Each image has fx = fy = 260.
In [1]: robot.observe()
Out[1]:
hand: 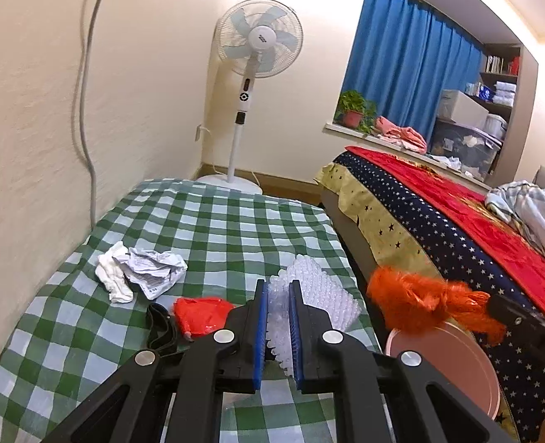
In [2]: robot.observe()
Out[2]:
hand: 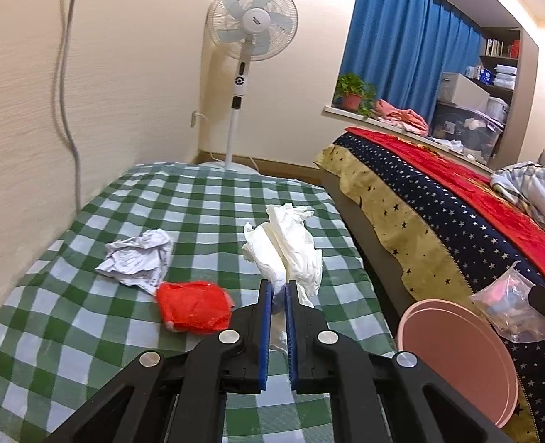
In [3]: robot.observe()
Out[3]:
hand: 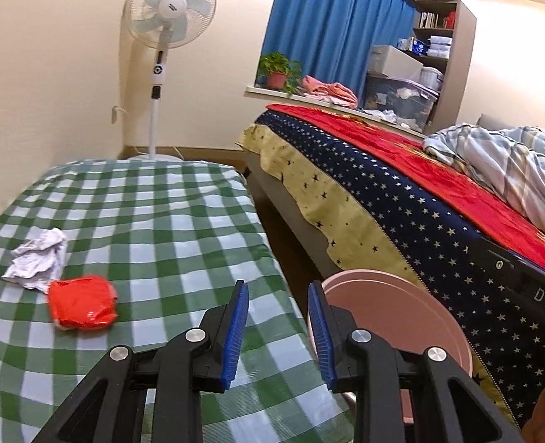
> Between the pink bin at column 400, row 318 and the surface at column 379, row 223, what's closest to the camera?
The pink bin at column 400, row 318
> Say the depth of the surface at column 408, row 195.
40.3 centimeters
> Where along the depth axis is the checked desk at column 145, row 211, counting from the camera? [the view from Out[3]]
37.6 centimeters
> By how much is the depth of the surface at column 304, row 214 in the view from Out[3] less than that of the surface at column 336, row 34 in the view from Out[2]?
54.2 centimeters
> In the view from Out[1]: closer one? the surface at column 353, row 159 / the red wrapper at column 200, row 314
The red wrapper at column 200, row 314
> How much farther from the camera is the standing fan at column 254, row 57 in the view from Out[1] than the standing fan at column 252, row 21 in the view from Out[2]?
18.6 centimeters
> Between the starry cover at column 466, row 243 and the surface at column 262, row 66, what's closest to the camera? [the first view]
The starry cover at column 466, row 243
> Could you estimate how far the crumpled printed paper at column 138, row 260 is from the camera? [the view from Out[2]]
27.0 centimeters
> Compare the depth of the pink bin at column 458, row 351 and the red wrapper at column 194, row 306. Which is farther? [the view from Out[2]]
The pink bin
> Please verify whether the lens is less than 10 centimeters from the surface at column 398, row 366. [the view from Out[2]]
Yes
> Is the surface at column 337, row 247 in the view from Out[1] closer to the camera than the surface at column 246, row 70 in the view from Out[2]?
Yes
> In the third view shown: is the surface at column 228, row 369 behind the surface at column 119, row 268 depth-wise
No
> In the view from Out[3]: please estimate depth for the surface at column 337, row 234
54.8 centimeters
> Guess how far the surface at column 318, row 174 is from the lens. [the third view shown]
65.1 centimeters
